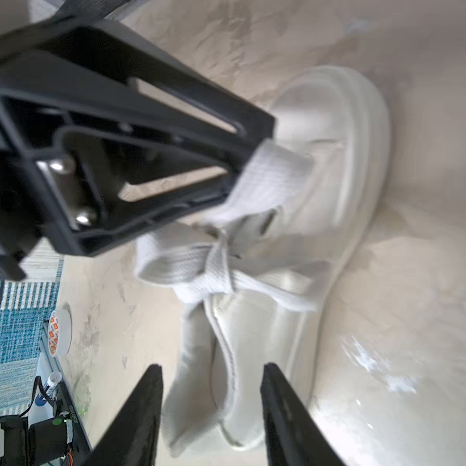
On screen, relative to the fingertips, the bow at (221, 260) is higher.
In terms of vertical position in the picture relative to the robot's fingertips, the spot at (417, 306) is further up.
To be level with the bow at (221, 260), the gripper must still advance 5.9 cm.
